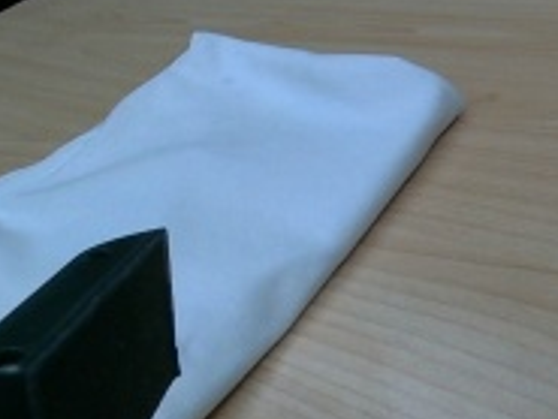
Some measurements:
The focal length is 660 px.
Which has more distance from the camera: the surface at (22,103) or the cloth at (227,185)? the surface at (22,103)
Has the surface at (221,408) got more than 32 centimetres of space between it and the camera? nope
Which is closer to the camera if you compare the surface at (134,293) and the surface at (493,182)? the surface at (134,293)
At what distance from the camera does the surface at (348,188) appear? 23.8 centimetres
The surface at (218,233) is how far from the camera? 22.8 centimetres
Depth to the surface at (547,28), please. 32.2 centimetres
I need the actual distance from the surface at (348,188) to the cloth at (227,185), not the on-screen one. 4.5 centimetres
